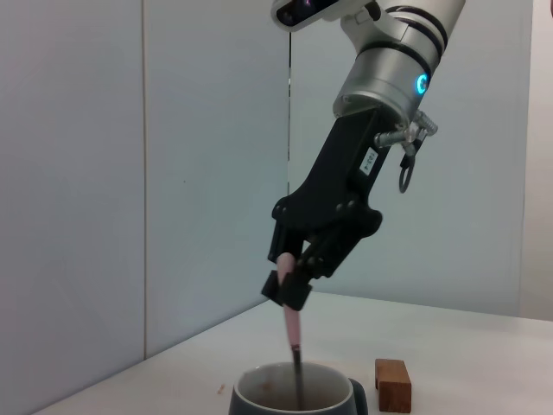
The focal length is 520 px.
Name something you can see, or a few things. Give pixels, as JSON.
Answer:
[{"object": "small white label", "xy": [368, 159]}]

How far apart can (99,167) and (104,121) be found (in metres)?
0.050

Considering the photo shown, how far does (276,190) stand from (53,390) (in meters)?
0.541

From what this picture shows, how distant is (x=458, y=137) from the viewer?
901 mm

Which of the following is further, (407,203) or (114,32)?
(407,203)

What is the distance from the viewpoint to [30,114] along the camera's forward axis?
1.606 feet

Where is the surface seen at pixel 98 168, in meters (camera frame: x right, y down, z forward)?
(-0.184, -0.045, 0.569)

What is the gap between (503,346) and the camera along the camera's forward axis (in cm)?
70.4

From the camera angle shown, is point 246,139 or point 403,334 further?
point 246,139

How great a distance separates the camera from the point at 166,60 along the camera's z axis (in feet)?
2.176

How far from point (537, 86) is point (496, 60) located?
87.6 centimetres

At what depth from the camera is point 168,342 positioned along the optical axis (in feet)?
2.269

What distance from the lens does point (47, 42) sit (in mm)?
503

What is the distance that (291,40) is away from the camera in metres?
0.996

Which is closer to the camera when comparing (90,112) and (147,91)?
(90,112)

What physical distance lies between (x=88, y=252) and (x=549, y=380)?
1.719 feet

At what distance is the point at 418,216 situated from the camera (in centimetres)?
93.2

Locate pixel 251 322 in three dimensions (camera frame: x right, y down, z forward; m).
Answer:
(-0.030, 0.174, 0.809)
